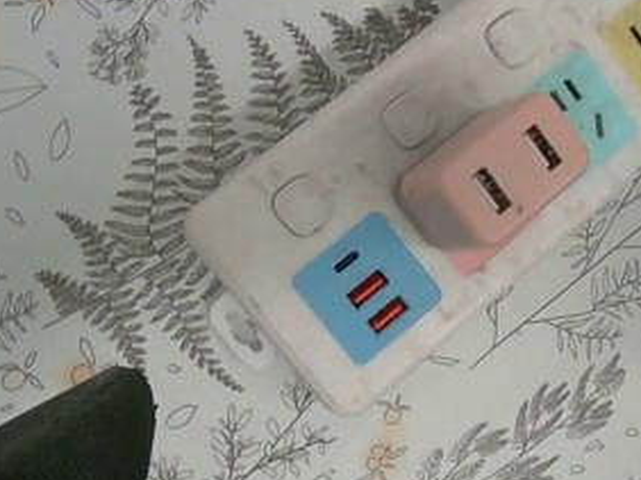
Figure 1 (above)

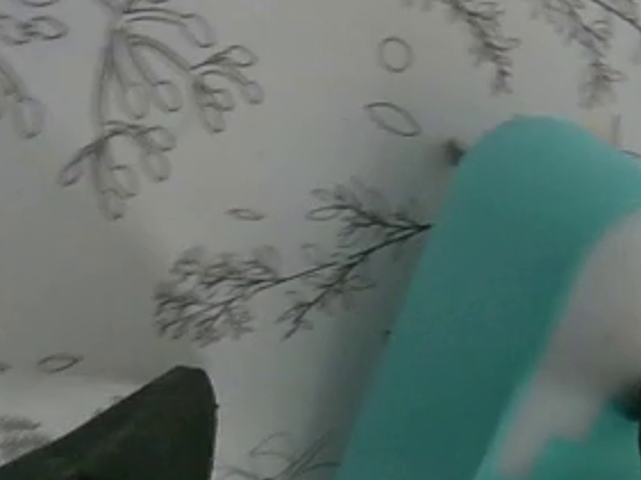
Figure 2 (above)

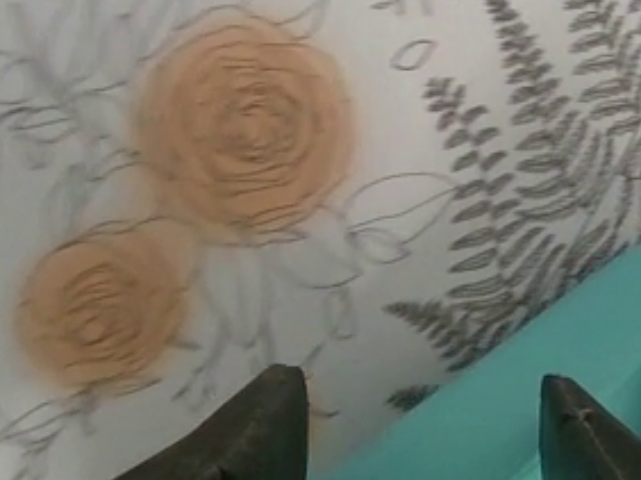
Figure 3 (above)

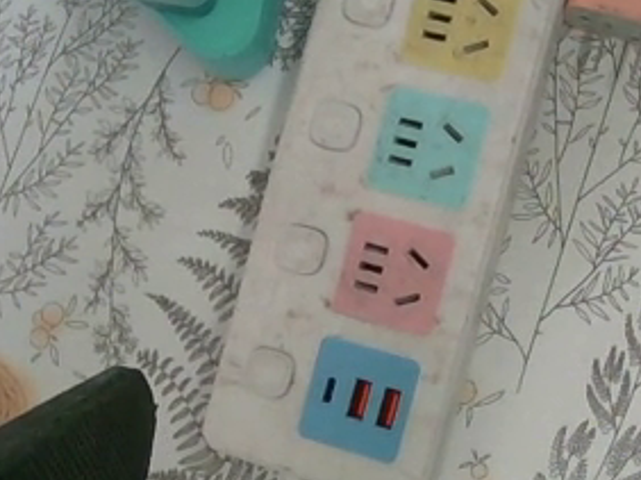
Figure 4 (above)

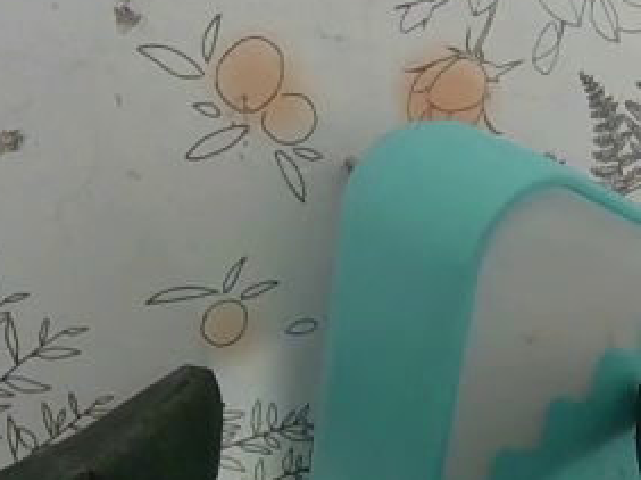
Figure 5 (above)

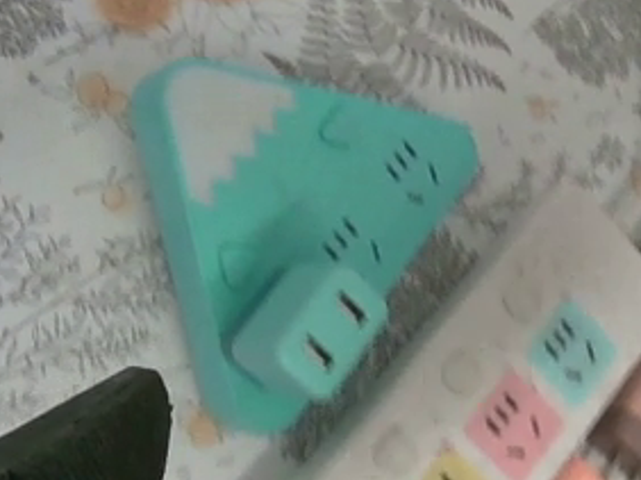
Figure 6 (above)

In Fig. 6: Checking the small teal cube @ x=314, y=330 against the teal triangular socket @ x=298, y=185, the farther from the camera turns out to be the teal triangular socket.
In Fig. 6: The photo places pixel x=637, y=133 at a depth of 43.5 cm.
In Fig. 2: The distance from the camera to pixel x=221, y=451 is 16.5 cm.
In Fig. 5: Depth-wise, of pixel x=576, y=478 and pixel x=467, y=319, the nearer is pixel x=467, y=319.
